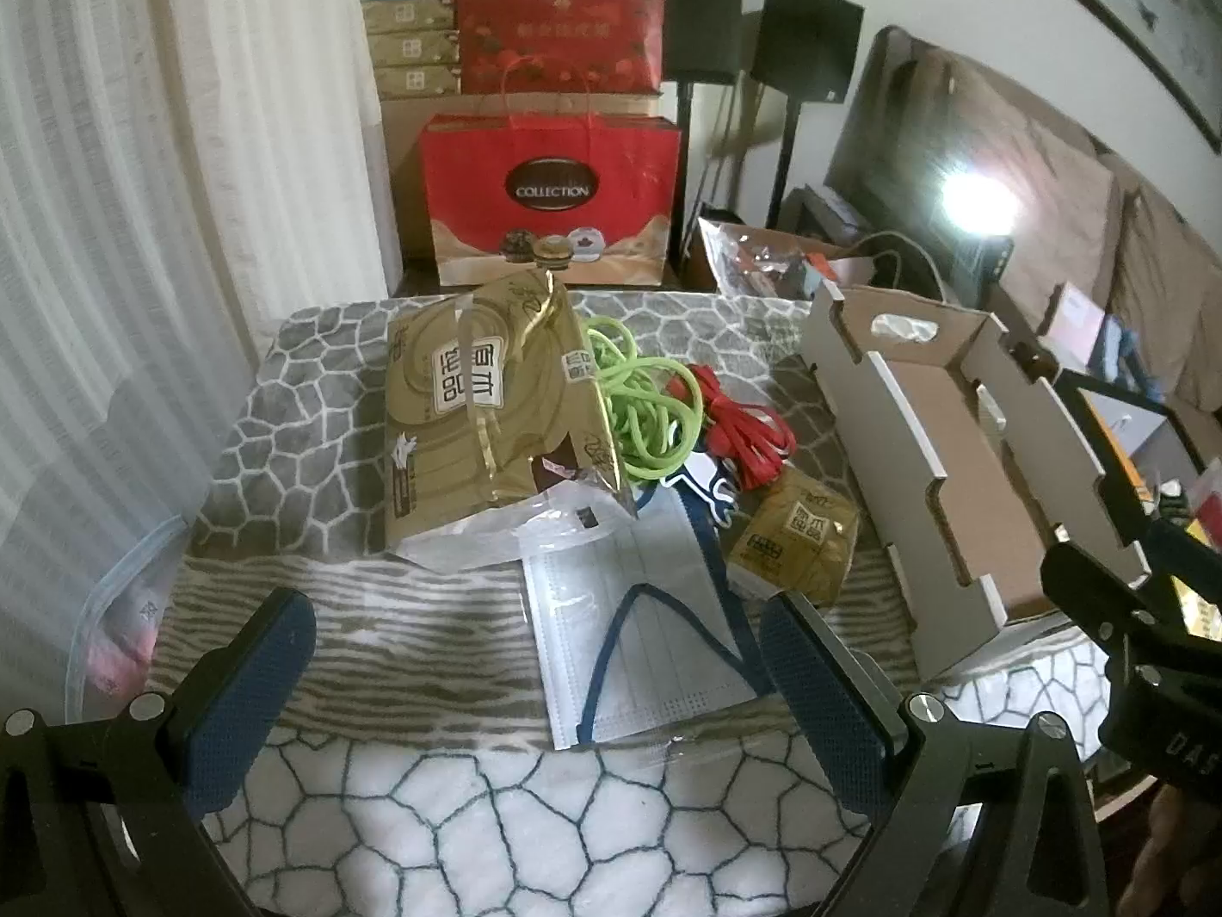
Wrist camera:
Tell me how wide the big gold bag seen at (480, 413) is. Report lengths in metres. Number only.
0.096
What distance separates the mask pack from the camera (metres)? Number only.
0.218
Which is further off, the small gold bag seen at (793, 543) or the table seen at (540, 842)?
small gold bag
